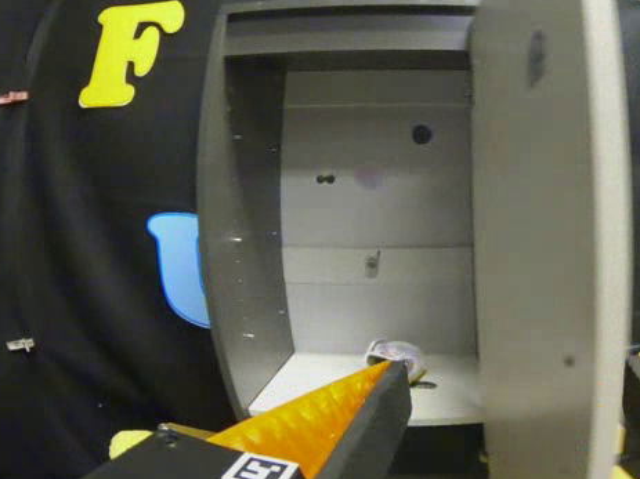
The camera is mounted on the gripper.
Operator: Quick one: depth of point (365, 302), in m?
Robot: Close to 0.830 m.
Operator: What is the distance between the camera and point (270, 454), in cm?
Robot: 10.2 cm or so.
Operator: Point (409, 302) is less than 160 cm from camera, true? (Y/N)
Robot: Y
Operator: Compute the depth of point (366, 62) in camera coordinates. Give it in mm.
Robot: The camera is 668 mm from point (366, 62).
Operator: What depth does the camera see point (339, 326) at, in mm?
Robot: The depth is 848 mm.
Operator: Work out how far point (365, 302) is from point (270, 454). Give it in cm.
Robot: ~73.8 cm
